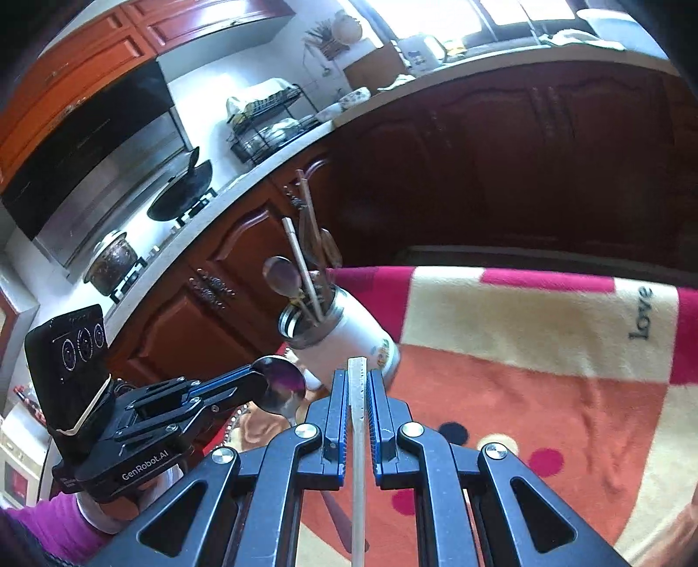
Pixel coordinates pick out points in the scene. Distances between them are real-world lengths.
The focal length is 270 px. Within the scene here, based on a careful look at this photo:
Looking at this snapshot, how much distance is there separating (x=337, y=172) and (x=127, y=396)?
3.512 ft

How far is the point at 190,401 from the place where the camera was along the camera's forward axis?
5.43 inches

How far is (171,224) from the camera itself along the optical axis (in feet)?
3.42

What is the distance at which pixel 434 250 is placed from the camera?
124.0cm

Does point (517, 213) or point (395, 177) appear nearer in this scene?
point (517, 213)

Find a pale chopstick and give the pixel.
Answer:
(359, 458)

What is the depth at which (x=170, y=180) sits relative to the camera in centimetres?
79.3

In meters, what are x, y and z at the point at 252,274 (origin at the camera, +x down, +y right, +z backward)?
(-0.113, -0.325, -0.843)

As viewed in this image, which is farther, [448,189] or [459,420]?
[448,189]

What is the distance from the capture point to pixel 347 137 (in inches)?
37.40

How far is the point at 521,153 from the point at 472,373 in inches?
30.18

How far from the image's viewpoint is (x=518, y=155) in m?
0.62

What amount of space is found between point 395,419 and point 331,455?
0.03 meters

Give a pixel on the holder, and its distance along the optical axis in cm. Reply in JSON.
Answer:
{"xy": [345, 338], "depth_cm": 27.4}

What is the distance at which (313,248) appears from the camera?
0.923 ft

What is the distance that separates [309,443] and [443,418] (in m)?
0.22

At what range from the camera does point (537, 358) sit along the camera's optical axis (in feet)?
0.74

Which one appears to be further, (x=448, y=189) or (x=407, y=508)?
(x=448, y=189)

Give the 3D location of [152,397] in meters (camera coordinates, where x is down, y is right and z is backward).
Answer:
(0.066, -0.150, -0.154)
